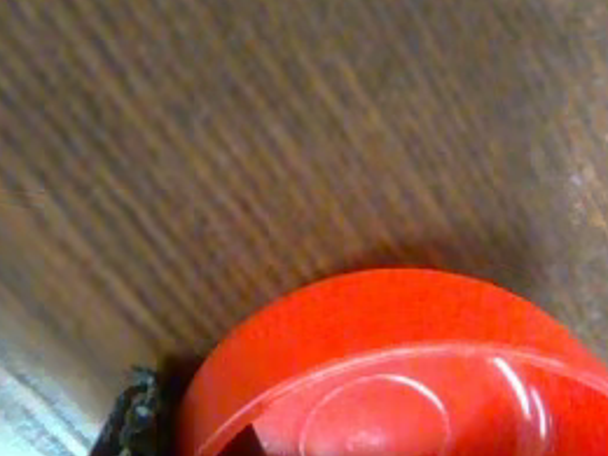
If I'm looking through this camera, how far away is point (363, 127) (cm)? It's 9.9 centimeters away.
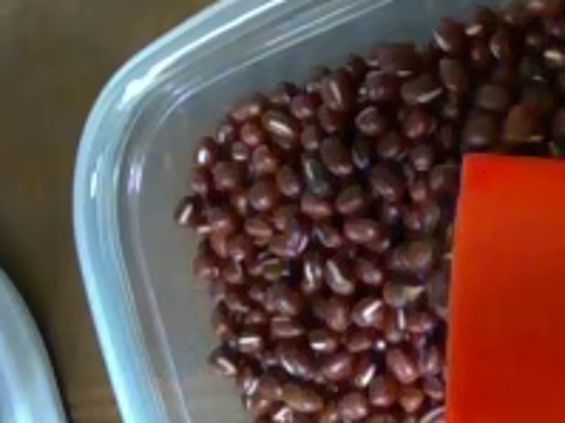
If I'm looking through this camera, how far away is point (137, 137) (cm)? It's 20.4 centimeters away.
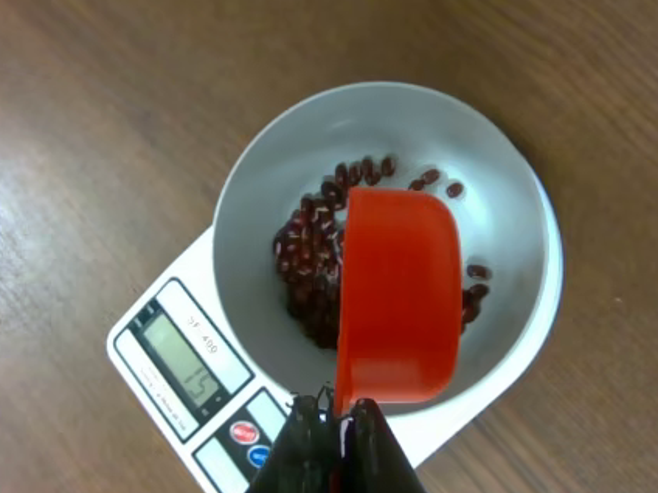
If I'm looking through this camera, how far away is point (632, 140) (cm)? It's 24.0 centimeters away.
